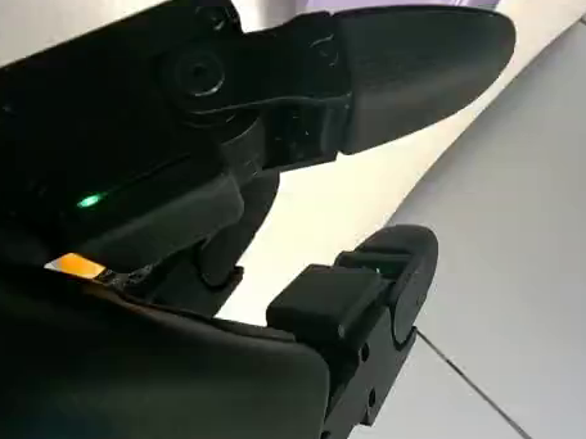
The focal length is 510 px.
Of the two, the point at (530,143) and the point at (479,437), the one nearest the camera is the point at (479,437).
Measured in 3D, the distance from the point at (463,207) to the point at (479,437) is 11.0 inches.
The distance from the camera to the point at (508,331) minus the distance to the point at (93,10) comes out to 14.5 inches.
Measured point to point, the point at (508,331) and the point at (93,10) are 21.0 inches apart.
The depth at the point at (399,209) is 26.2 inches.
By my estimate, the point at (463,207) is 25.0 inches from the camera.
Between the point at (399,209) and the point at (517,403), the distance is 10.9 inches.
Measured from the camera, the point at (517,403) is 21.1 inches away.
